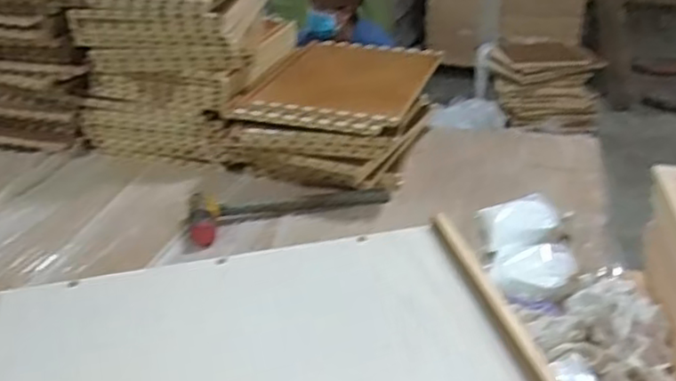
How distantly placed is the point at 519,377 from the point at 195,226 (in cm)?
68.3

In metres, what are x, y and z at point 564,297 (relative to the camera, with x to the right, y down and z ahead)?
(0.298, 0.141, 0.889)

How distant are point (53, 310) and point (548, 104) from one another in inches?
99.49

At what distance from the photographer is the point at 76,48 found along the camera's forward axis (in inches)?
46.74

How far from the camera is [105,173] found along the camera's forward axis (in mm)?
1234

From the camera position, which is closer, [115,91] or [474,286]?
[474,286]

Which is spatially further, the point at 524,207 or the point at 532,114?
the point at 532,114

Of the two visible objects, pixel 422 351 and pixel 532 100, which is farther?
pixel 532 100

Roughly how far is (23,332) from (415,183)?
77.8 centimetres

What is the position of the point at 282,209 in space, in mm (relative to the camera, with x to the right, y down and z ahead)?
(-90, 31, 1093)

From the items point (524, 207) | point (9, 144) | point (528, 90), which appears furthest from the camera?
point (528, 90)

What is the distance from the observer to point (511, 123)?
2795 mm

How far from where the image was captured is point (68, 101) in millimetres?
1260

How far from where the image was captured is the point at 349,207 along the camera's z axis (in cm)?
114.2

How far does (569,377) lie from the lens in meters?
0.74

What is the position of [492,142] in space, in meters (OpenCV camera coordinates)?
(0.280, -0.086, 1.221)

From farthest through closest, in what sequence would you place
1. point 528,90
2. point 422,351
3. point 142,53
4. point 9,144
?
point 528,90 → point 9,144 → point 142,53 → point 422,351

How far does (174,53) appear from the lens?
1.15m

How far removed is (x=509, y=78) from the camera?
2700 mm

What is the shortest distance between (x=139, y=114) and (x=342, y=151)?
1.295 feet

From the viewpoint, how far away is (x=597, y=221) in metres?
1.06

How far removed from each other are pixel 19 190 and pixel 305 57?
22.18 inches

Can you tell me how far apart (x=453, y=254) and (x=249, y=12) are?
83.4 centimetres
